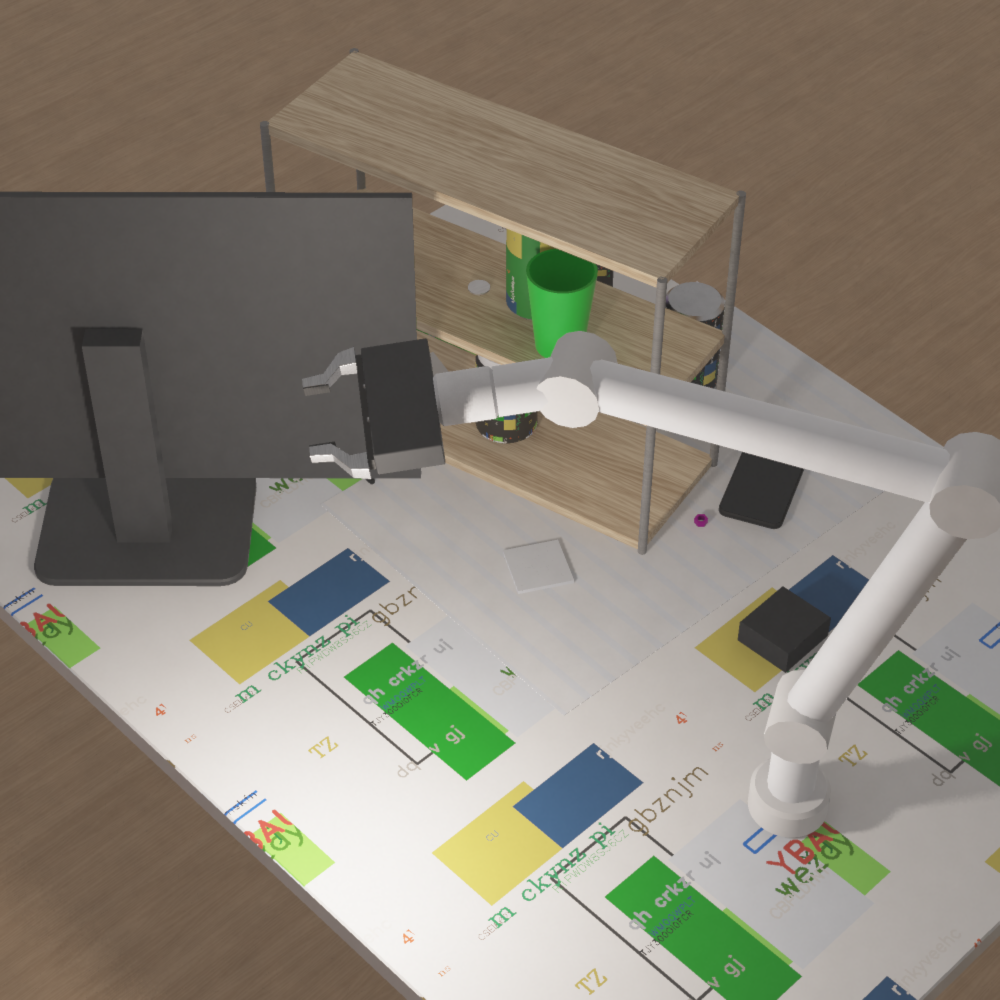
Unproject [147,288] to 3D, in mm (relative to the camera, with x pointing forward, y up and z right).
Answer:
(1994, 200, -333)

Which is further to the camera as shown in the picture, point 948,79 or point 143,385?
point 948,79

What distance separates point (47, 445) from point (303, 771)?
43.6cm

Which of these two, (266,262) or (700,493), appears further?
(700,493)

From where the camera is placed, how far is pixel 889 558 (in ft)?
5.602

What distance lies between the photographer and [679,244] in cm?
198.7

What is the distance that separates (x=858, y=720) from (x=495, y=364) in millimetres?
530

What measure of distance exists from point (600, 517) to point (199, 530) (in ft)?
1.382

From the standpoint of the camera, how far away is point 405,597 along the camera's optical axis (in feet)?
7.093

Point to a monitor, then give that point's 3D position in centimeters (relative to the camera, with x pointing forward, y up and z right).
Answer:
[185, 363], at (206.1, 13.3, -30.7)

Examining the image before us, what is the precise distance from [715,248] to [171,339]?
1.736 metres

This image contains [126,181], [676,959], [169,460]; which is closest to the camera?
[676,959]

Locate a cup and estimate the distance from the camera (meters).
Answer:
[559,296], 2.063 meters

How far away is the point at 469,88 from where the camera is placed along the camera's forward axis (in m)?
3.946

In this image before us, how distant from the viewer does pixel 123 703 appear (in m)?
2.062

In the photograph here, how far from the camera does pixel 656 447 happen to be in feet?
7.553

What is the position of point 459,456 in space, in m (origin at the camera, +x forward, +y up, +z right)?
(2.291, 0.047, -0.044)

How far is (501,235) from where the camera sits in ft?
8.476

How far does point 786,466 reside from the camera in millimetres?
2287
